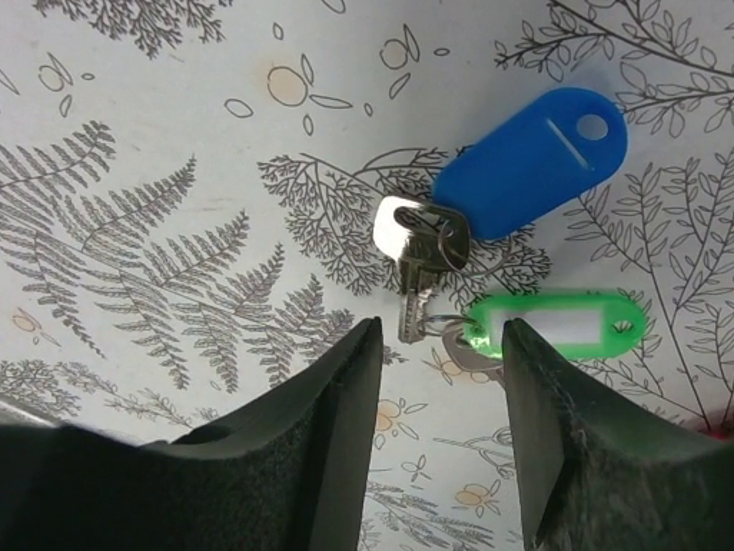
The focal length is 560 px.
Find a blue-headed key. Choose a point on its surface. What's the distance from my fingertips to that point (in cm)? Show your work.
Where the fingertips would meet: pixel (443, 327), depth ≈ 14.9 cm
Blue-headed key: pixel (563, 143), depth ≈ 11.4 cm
Forward = object depth - fingertip depth = 11.4 - 14.9 = -3.5 cm
Right of the fingertips ≈ 2.5 cm
Down from the fingertips ≈ -4.2 cm
Distance = sqrt(forward^2 + right^2 + down^2) = sqrt((-3.5)^2 + 2.5^2 + (-4.2)^2) = 6.0 cm
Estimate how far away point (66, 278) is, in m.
0.173
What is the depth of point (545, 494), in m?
0.085
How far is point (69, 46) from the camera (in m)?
0.123
